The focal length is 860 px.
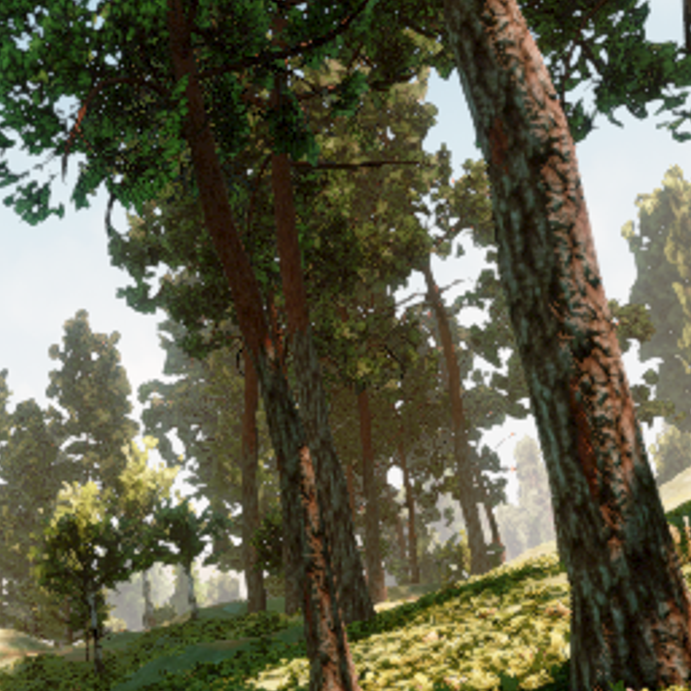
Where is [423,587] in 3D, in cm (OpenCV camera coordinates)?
(439, 1459, 5183)

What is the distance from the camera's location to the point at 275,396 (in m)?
13.8

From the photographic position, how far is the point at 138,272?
4239 cm

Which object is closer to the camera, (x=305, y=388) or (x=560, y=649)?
(x=560, y=649)

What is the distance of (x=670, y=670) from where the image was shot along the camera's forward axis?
9691 millimetres

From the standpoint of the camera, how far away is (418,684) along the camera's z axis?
12.7 meters

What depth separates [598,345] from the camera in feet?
36.6

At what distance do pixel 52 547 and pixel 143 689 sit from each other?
9.27 m

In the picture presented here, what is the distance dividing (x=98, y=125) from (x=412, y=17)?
17.3 meters

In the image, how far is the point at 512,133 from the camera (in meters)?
11.9

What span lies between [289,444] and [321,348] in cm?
2337

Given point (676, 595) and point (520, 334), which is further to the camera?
point (520, 334)

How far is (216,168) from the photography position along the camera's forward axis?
1509 cm

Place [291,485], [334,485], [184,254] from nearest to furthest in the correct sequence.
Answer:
[291,485] → [334,485] → [184,254]

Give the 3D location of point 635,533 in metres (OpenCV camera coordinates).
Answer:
(3.17, 2.20, 10.39)

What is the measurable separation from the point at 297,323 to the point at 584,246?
619 inches

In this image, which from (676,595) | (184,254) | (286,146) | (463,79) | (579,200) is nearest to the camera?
(676,595)

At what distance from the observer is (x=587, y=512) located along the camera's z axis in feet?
34.9

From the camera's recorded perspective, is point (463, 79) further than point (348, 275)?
No

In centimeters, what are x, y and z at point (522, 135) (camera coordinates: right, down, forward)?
(204, -250, 1188)

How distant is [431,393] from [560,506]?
65187 mm

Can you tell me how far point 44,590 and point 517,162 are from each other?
49.7m

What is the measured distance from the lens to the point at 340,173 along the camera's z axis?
45227mm
